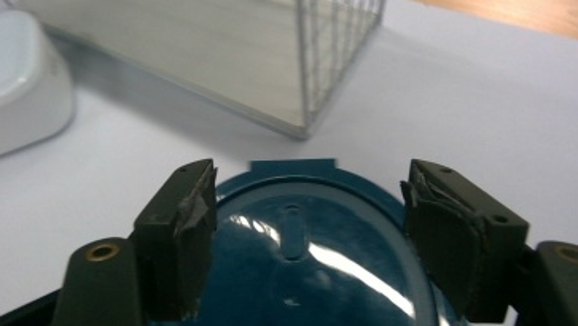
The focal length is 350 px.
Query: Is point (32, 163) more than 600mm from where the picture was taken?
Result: No.
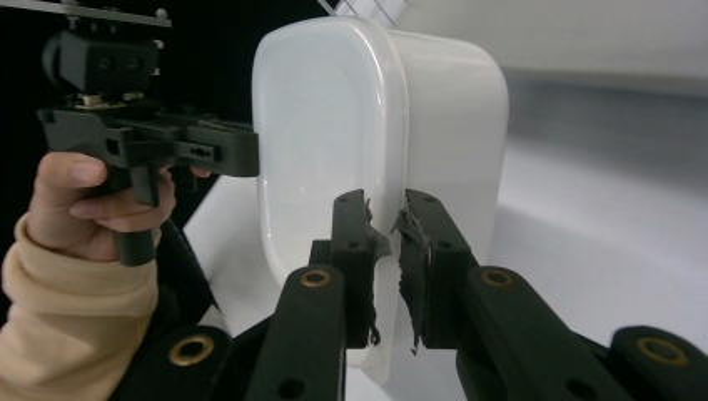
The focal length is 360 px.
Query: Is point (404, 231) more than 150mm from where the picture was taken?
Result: No.
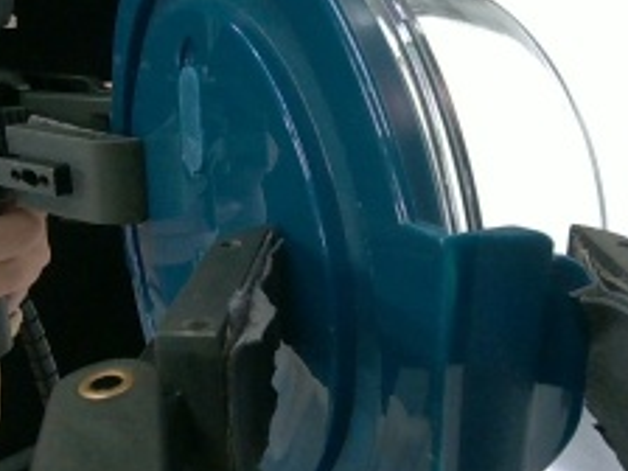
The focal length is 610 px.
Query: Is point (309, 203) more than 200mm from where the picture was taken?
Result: No.
